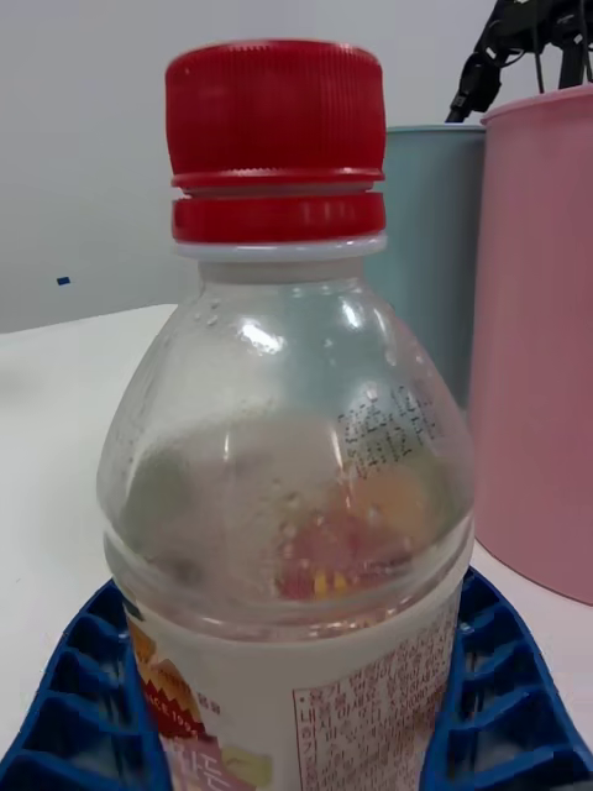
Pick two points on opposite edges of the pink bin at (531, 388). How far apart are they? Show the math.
Actual size ≈ 22.1 cm
Edge pixels: (531, 99), (531, 579)
Apparent size = 579 - 99 = 480 px
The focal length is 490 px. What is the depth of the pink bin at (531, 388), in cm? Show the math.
Depth = focal length · actual size / apparent size = 490 · 22.1 / 480 = 22.6 cm
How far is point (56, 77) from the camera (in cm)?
113.7
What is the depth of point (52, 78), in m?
1.134
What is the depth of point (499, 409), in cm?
24.2
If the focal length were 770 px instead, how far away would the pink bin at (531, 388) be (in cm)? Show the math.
Depth = focal length · actual size / apparent size = 770 · 22.1 / 480 = 35.5 cm
